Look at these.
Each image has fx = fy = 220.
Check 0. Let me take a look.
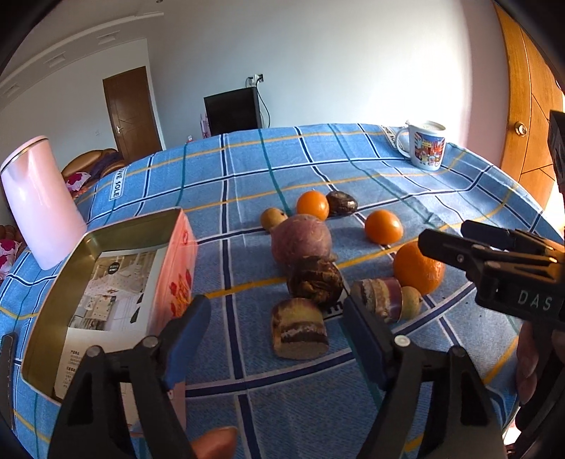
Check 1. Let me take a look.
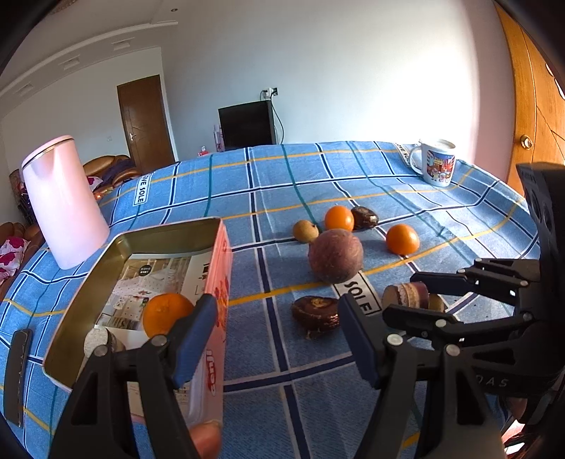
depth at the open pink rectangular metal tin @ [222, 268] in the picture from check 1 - 188mm
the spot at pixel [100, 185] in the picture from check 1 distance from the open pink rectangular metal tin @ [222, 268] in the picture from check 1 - 3485mm
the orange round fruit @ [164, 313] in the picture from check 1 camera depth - 136mm
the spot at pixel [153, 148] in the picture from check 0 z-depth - 3524mm
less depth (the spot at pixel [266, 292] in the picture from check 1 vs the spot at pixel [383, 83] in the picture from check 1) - The spot at pixel [266, 292] in the picture from check 1
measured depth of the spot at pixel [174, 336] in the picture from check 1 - 74mm
